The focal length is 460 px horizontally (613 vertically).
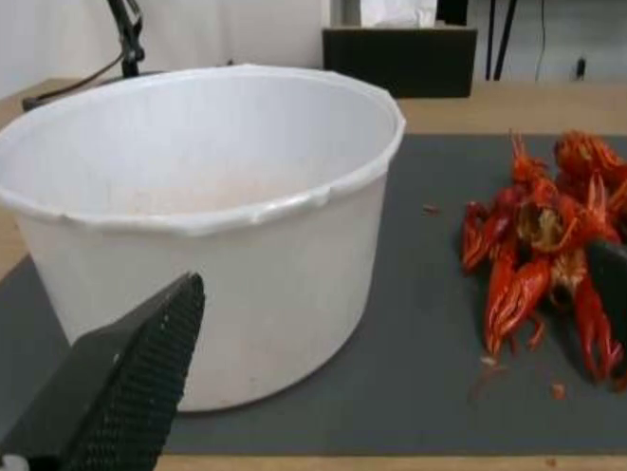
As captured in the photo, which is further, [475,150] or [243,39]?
[243,39]

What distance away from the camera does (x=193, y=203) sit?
1.297ft

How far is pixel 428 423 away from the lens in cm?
23.9

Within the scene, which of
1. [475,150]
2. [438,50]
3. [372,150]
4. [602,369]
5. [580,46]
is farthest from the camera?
[580,46]

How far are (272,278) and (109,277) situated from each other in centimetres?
6.8

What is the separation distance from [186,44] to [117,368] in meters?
0.853

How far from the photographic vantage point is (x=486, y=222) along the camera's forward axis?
1.146 ft

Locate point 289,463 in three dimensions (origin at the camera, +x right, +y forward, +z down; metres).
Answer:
(-0.011, 0.221, 0.081)

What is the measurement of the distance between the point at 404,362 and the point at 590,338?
0.110 metres

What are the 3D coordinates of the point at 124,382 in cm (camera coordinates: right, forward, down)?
(-3.1, 7.9, 1.8)

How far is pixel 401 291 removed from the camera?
32.8cm

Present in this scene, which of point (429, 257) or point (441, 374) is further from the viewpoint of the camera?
point (429, 257)

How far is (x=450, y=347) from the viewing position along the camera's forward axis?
283 mm

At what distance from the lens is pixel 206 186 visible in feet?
1.307

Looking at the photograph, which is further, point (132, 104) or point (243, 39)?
point (243, 39)

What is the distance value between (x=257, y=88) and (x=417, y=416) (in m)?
0.246

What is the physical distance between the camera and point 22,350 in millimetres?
294

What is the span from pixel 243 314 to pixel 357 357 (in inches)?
3.69

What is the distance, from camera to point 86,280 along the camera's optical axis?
0.677ft

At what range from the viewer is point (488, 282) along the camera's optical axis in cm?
32.9

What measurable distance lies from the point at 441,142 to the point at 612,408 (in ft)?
1.177

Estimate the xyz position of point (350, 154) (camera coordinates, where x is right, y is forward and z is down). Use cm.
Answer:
(2.9, 35.1, -4.6)

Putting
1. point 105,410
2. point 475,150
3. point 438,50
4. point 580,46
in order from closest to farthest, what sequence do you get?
point 105,410 < point 475,150 < point 438,50 < point 580,46
